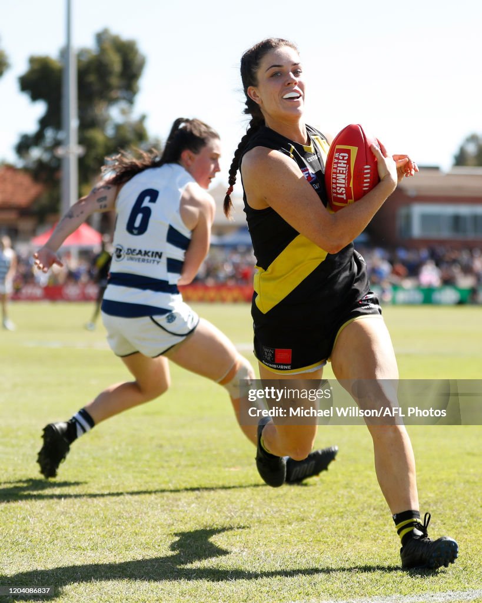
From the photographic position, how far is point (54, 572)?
341cm

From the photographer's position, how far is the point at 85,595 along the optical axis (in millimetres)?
3117

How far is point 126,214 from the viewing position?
5160 millimetres

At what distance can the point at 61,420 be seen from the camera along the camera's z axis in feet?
23.9

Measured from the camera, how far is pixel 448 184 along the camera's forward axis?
56906 mm

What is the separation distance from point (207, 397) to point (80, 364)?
3.44 m

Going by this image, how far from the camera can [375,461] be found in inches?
140

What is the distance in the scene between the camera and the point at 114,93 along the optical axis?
186 feet

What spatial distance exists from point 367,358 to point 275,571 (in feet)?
3.25

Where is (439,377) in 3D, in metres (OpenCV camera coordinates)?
(2.45, 0.93, 10.01)

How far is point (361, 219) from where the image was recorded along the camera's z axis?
11.7 feet

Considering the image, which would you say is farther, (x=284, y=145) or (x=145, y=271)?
(x=145, y=271)

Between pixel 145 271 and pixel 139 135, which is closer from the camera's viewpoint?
pixel 145 271

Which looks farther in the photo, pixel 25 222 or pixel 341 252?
pixel 25 222

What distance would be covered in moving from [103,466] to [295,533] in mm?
1982

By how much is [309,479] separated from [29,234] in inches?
2484

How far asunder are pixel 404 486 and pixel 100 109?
56021mm

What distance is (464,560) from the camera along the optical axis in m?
3.54

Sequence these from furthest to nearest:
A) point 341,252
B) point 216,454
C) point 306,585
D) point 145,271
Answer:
point 216,454
point 145,271
point 341,252
point 306,585

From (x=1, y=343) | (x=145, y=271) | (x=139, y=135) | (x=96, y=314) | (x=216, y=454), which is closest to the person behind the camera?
(x=145, y=271)

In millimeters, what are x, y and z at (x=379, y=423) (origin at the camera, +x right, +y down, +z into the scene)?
(598, 528, 3508)

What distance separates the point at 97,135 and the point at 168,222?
166 feet

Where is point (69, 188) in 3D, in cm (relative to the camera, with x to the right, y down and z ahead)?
(-800, -527, 3775)
